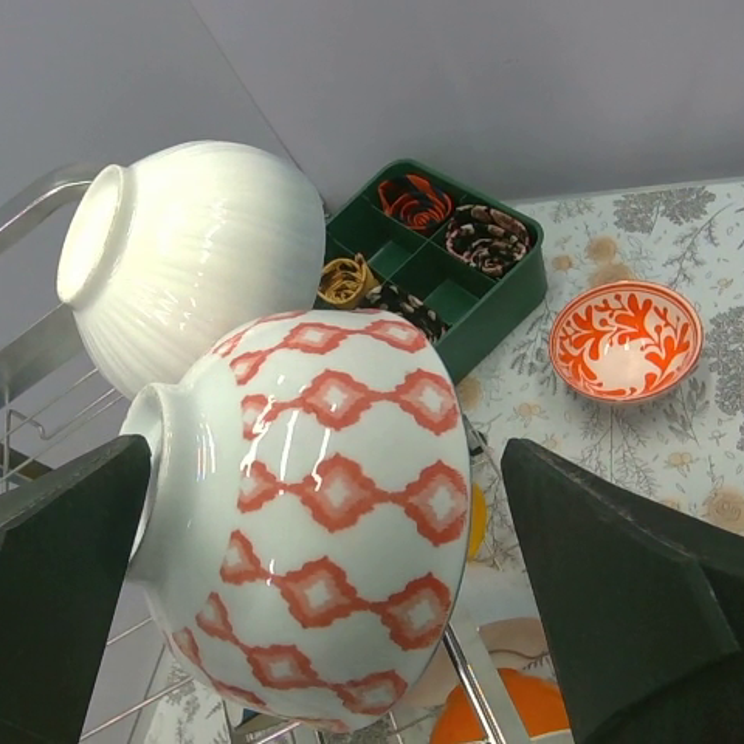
left/right distance from the fingertips to the green tray at <482, 309>
[m] Right by 0.137 m
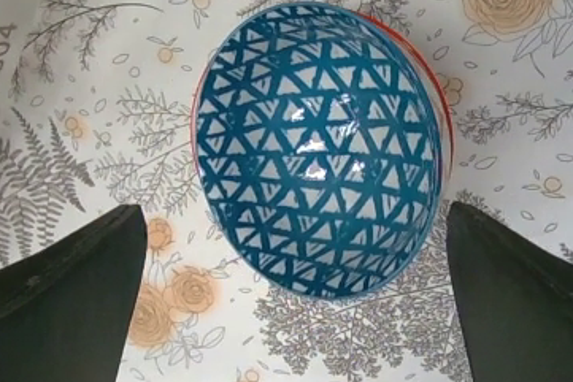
left/right distance from the fingertips to the blue triangle-patterned bowl at <323, 133>
[m] Right by 0.009 m
